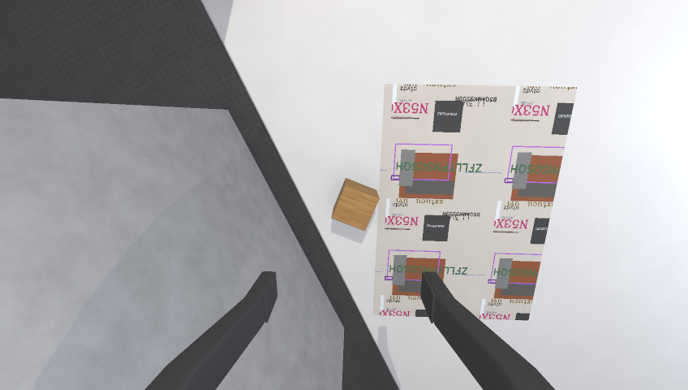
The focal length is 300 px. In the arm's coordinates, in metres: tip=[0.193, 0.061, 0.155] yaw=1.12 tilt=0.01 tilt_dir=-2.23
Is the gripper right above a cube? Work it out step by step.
Cube: pixel (355, 204)
Going straight down, the gripper lands at: (350, 207)
Gap right in the picture ~ 0.005 m
Gap up in the picture ~ 0.004 m
Picture right, in the arm's axes = (cos(yaw), sin(yaw)) = (cos(1.12), sin(1.12)) = (0.436, 0.900)
Picture up, in the arm's axes = (-sin(yaw), cos(yaw)) = (-0.900, 0.436)
Move = gap right * picture right + gap up * picture up = 0.005 * (0.436, 0.900) + 0.004 * (-0.900, 0.436) = (-0.001, 0.006) m
Target = tip + move = (0.193, 0.061) + (-0.001, 0.006) = (0.192, 0.067) m
Distance to move = sqrt((-0.001)**2 + 0.006**2) = 0.006 m
Lined up (within 0.02 m)? 0.006 < 0.02, so yes
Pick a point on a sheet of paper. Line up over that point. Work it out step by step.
Sheet of paper: pixel (467, 193)
Going straight down, the gripper lands at: (350, 207)
Gap right in the picture ~ 0.140 m
Gap up in the picture ~ 0.004 m
Picture right, in the arm's axes = (cos(yaw), sin(yaw)) = (cos(1.12), sin(1.12)) = (0.436, 0.900)
Picture up, in the arm's axes = (-sin(yaw), cos(yaw)) = (-0.900, 0.436)
Move = gap right * picture right + gap up * picture up = 0.140 * (0.436, 0.900) + 0.004 * (-0.900, 0.436) = (0.057, 0.128) m
Target = tip + move = (0.193, 0.061) + (0.057, 0.128) = (0.250, 0.189) m
Distance to move = sqrt(0.057**2 + 0.128**2) = 0.140 m
Lined up to begin with (within 0.02 m)? 0.140 >= 0.02, so no
